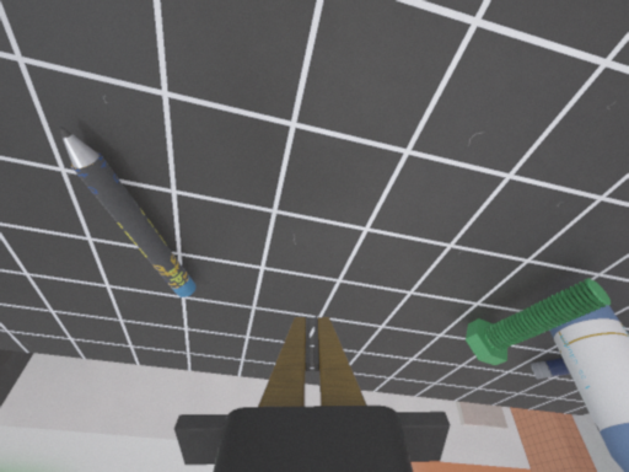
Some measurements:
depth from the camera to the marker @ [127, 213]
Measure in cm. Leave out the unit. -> 17.8
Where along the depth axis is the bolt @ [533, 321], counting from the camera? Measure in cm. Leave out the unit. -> 23.5
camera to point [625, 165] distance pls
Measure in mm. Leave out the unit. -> 161
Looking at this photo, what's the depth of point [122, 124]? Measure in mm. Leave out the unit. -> 153
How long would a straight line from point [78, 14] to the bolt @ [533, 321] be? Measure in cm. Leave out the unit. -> 30.3
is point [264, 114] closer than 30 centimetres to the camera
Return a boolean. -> True
